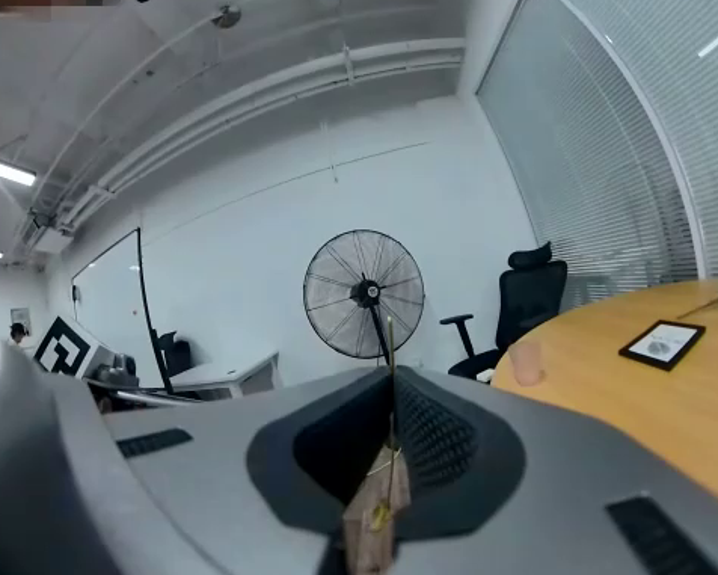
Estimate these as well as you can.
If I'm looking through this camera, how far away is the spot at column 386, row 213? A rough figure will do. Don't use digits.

Six feet.

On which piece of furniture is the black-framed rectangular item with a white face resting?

The wooden-coloured table

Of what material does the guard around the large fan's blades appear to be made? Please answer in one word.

Metal

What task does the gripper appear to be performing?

Holding a thin, stick-like object

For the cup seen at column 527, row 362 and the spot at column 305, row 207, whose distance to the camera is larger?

The spot at column 305, row 207.

